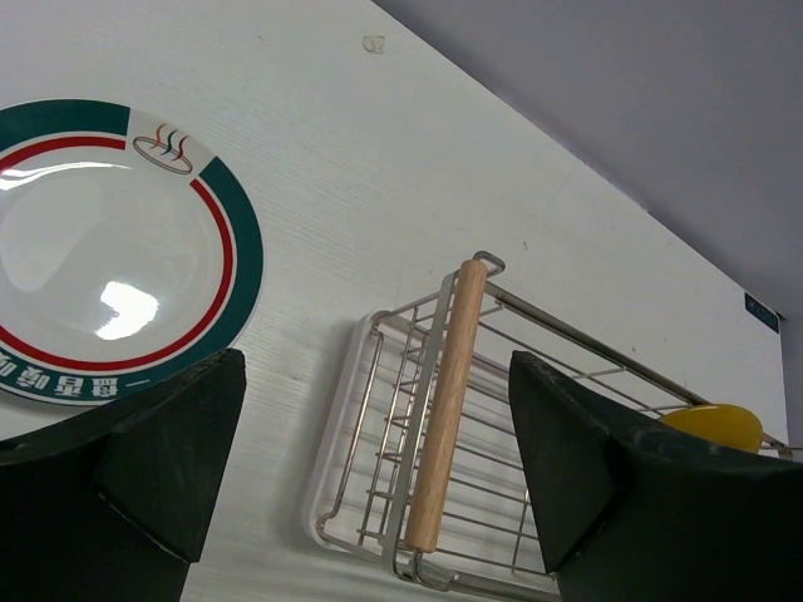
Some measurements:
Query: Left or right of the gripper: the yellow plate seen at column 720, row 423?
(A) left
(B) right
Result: B
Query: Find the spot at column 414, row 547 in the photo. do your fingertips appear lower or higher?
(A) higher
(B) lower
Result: A
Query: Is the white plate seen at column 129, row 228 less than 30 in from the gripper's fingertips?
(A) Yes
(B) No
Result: A
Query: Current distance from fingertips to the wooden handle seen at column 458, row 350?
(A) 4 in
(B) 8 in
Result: A
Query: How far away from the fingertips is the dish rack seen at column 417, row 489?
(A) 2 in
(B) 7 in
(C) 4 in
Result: C
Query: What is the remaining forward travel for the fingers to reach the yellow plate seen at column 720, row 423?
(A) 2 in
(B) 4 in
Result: B
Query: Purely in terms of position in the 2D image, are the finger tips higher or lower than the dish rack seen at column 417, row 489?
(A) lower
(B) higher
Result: B
